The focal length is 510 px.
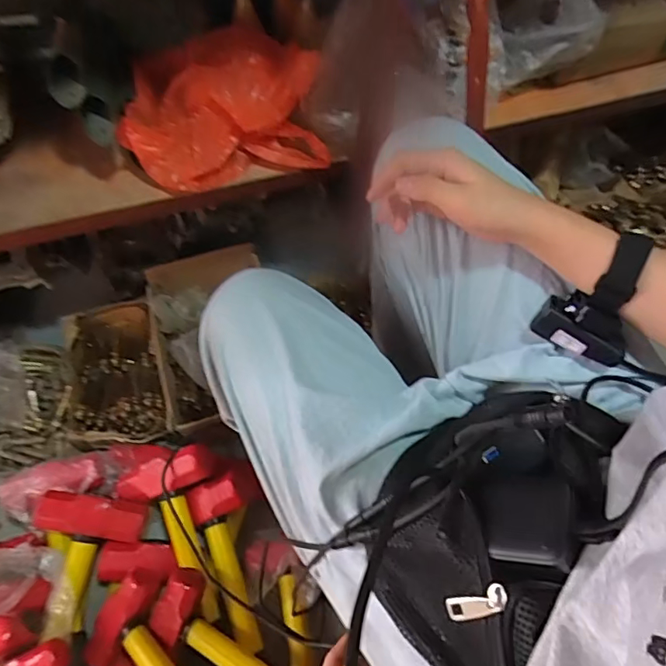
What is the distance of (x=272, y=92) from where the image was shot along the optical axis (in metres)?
0.626

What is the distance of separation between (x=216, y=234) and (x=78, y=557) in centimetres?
53.2

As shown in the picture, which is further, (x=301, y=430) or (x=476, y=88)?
(x=476, y=88)

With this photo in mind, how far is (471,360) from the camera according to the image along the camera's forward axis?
45.9 centimetres

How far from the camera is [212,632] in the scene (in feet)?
2.092

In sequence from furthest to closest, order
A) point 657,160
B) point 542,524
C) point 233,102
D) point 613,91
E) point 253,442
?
point 657,160, point 613,91, point 233,102, point 253,442, point 542,524

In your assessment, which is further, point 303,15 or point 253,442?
point 303,15

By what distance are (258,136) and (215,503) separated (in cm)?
50.2

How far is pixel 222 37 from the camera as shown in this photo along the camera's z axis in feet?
2.066

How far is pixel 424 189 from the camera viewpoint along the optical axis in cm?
39.8

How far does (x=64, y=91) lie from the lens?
550mm

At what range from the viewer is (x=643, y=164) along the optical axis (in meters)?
1.033

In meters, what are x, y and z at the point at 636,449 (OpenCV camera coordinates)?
(0.199, 0.077, 0.335)

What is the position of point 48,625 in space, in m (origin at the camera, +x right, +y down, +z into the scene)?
(-0.347, 0.357, 0.622)

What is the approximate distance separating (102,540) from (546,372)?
59.4cm

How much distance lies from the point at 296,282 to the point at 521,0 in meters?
0.512

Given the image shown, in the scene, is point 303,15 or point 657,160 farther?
point 657,160

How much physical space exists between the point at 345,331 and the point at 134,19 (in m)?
0.452

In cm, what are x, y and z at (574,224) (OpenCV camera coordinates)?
(18.3, -8.2, 38.6)

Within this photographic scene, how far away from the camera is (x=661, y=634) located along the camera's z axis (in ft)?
0.629

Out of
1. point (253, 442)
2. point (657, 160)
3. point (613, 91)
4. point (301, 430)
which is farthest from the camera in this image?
point (657, 160)

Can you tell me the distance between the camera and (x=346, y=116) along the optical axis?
2.111 feet

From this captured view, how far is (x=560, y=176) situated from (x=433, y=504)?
858 millimetres
